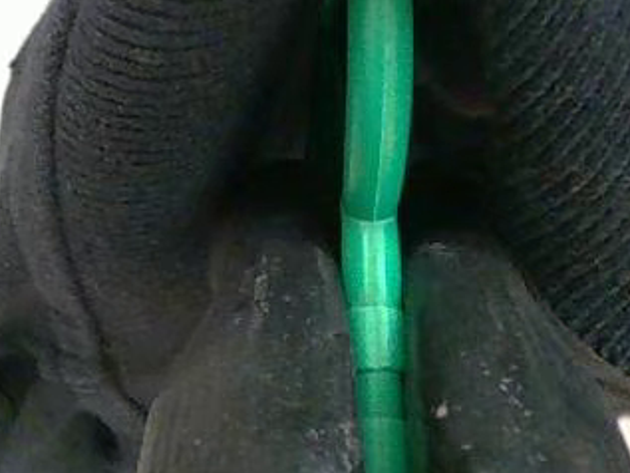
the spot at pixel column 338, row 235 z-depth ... 7.7 cm
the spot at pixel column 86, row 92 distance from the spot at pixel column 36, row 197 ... 1.9 cm
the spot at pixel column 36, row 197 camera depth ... 9.0 cm
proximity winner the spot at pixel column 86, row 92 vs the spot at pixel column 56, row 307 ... The spot at pixel column 86, row 92
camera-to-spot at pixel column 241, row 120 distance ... 8.1 cm
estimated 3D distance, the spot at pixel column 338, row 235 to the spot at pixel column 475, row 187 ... 1.6 cm
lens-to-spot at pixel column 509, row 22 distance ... 6.8 cm
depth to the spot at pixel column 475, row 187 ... 8.1 cm
